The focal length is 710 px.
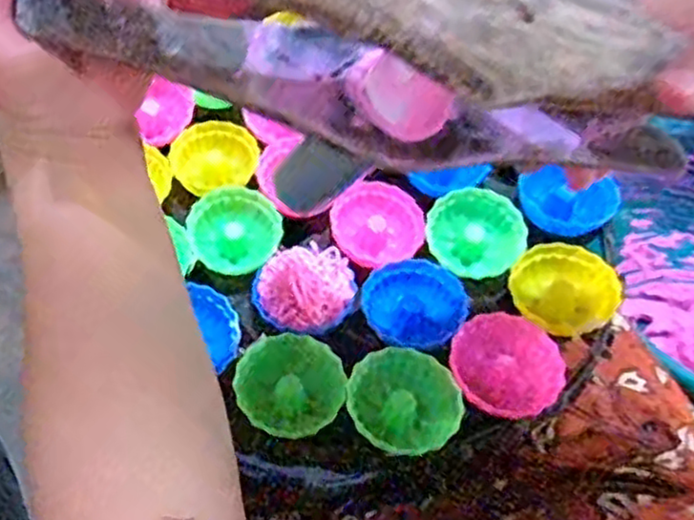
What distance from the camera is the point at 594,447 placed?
582mm

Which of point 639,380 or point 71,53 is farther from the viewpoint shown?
point 639,380

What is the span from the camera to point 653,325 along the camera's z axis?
0.905m

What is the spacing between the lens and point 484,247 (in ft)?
1.622

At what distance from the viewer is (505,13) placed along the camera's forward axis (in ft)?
0.790

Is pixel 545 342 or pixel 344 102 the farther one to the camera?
pixel 545 342

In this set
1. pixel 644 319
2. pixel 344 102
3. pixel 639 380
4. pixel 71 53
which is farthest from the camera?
pixel 644 319

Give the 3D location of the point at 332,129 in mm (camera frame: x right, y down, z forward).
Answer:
(-7, -51, 276)

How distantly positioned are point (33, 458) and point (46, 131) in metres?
0.121

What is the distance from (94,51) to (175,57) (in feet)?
0.096

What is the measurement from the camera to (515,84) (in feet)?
0.794

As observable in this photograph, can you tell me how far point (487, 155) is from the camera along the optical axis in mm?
313

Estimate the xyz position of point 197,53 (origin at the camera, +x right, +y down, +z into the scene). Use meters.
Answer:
(-0.056, -0.076, 0.255)

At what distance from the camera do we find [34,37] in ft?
0.740

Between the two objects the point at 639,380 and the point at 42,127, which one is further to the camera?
the point at 639,380

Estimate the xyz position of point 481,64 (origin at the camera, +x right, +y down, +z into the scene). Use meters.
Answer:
(0.041, -0.063, 0.236)

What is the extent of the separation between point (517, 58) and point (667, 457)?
0.432 m

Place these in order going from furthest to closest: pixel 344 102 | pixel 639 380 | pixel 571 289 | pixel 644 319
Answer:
pixel 644 319 > pixel 639 380 > pixel 571 289 > pixel 344 102

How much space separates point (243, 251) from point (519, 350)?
18.2 cm

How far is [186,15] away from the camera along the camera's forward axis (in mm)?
254

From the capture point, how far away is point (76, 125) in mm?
252

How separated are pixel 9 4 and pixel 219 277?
0.252 meters

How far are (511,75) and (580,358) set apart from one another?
0.838ft
